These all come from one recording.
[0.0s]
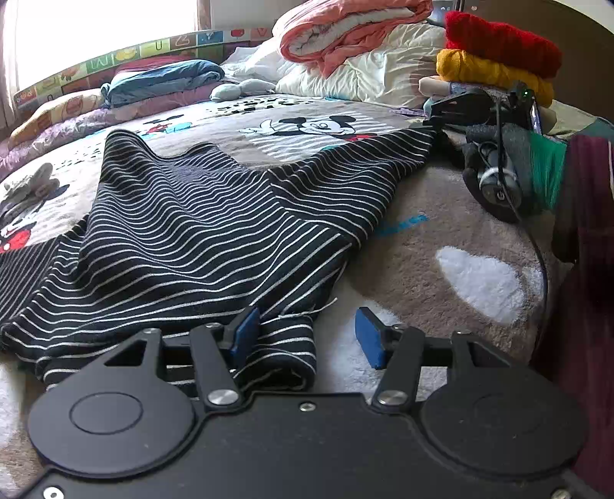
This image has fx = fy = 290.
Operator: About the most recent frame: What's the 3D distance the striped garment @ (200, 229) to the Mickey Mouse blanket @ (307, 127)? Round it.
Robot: Approximately 37 cm.
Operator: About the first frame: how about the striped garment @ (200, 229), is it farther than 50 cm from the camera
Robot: No.
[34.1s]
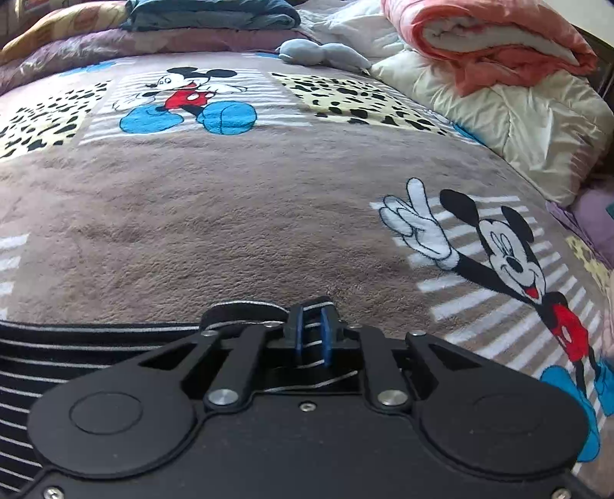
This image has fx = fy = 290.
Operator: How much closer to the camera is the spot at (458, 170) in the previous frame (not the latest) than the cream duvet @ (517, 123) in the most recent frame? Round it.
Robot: 8 cm.
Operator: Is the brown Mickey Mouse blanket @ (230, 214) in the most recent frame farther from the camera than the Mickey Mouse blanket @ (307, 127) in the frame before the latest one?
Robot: No.
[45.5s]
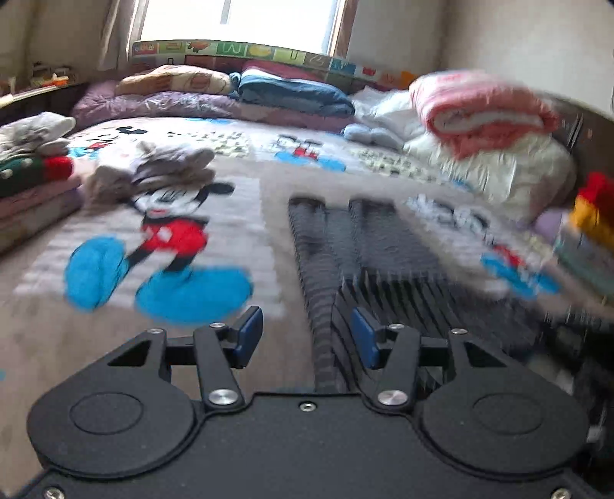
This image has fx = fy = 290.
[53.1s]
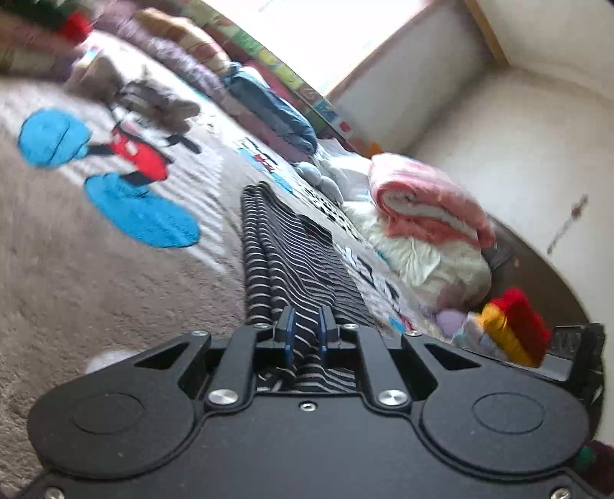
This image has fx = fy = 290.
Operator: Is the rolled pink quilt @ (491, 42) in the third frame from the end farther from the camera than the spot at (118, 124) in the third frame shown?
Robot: No.
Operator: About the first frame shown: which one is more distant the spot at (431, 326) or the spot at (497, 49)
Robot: The spot at (497, 49).
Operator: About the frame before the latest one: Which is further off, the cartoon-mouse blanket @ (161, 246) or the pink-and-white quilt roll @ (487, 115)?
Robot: The pink-and-white quilt roll.
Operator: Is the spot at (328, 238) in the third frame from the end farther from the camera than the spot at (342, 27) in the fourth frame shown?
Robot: No.
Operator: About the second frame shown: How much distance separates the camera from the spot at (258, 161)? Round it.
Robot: Approximately 26 cm.
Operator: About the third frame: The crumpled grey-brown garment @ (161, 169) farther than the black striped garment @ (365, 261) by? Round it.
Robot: Approximately 10 cm.
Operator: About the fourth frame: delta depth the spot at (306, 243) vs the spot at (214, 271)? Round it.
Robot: Approximately 17 cm.
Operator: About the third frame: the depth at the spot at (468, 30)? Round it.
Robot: Approximately 122 cm.
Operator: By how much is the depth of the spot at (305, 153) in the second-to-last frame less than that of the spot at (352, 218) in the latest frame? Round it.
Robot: 40 cm.
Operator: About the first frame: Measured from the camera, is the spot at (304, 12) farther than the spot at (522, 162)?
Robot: Yes.
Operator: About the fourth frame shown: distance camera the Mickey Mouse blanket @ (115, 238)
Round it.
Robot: Approximately 15 cm.
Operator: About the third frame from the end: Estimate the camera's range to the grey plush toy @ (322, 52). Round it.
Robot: Approximately 62 cm.
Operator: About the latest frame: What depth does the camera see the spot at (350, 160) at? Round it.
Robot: Approximately 150 cm.
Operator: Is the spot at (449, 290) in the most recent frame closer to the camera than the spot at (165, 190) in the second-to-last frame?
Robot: No.
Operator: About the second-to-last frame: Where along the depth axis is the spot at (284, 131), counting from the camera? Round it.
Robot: Approximately 101 cm.
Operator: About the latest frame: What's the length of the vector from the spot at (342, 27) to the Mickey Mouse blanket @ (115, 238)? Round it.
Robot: Approximately 196 cm.
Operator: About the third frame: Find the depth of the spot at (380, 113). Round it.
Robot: Approximately 122 cm.
